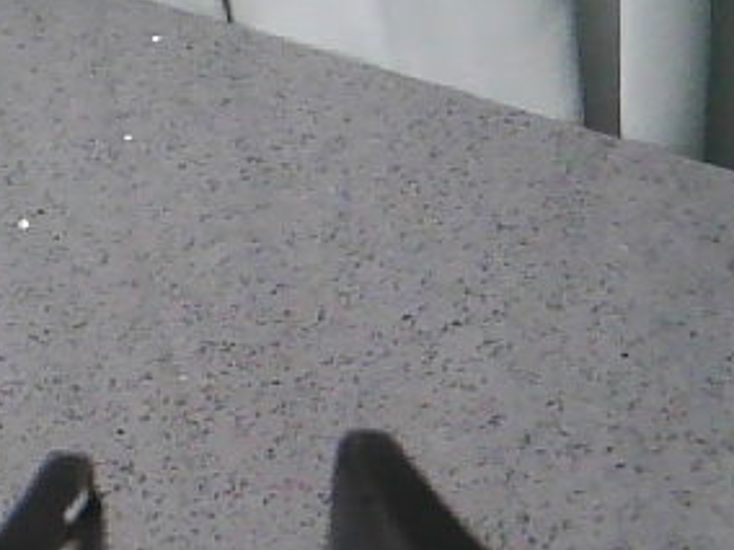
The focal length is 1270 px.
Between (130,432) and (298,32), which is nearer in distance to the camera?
(130,432)

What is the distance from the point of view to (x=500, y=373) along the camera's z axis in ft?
1.569

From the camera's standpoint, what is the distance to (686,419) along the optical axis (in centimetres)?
45.9

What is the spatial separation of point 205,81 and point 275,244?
4.87 inches

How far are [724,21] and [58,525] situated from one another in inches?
19.10

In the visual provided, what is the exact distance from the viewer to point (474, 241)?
1.728ft

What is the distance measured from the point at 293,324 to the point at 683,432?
14.7cm

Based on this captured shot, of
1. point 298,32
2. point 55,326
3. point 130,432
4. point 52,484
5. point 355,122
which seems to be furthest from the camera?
point 298,32

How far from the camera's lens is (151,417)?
1.561 feet

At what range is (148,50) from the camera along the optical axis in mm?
642

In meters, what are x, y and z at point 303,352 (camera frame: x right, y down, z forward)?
(-0.024, 0.030, 0.492)

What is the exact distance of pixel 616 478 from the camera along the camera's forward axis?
0.444 metres

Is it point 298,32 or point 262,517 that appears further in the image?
point 298,32

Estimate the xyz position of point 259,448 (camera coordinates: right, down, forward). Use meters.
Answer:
(-0.039, 0.062, 0.463)

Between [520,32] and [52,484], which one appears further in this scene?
[520,32]

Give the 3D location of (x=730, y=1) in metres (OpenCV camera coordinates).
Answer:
(0.144, -0.110, 0.527)

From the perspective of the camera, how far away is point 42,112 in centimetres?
61.4

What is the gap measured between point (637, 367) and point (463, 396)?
0.203 ft

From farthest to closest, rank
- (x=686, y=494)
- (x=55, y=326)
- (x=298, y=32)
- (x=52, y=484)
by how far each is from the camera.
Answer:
(x=298, y=32) → (x=55, y=326) → (x=686, y=494) → (x=52, y=484)

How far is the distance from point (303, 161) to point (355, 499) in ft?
1.555

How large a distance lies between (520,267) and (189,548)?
0.173 m

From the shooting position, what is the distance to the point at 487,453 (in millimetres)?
455

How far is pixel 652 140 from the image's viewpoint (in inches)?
22.20
